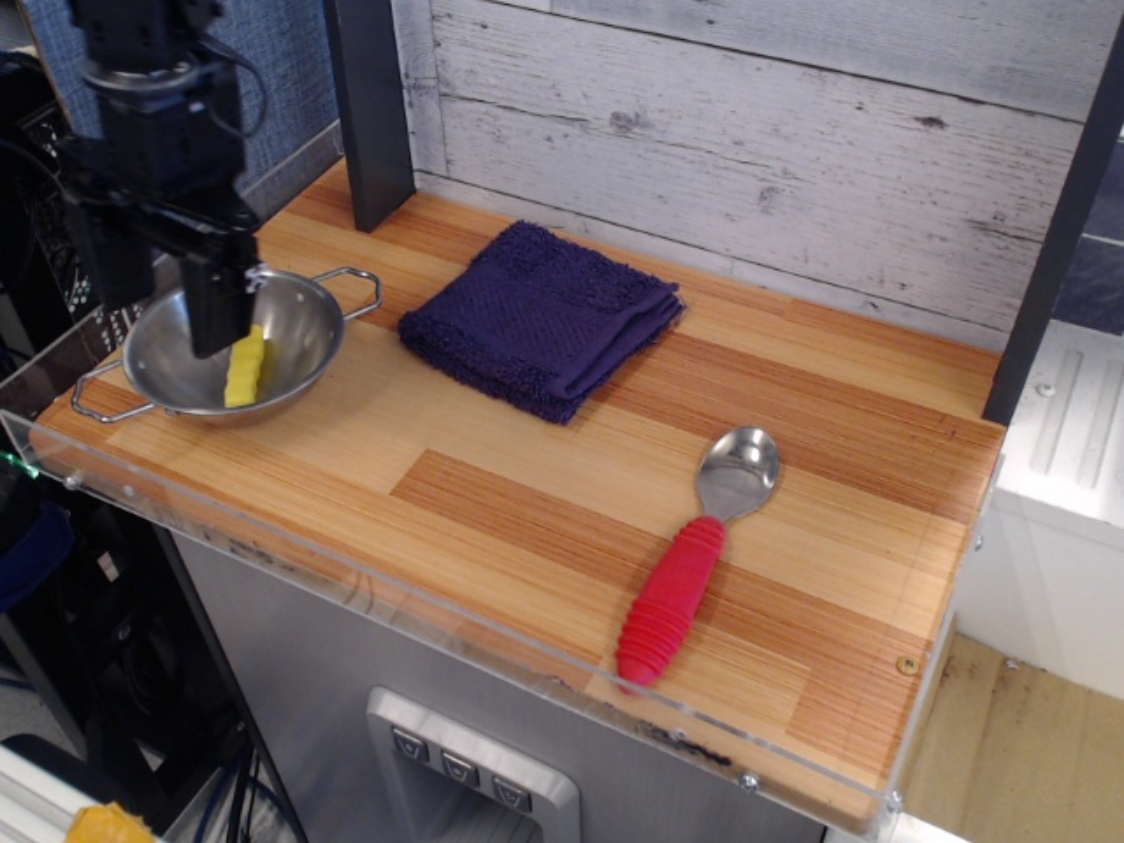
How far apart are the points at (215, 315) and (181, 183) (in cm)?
5.1
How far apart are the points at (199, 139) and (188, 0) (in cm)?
5.4
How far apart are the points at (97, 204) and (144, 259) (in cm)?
3.6
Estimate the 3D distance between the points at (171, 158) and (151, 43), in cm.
4.4
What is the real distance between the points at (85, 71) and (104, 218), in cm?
7.3
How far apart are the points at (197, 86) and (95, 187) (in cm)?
6.9
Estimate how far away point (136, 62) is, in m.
0.373
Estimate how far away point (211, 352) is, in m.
0.427
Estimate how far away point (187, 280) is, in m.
0.407
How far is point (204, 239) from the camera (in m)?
0.404
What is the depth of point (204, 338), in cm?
42.1
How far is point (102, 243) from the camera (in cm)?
43.7
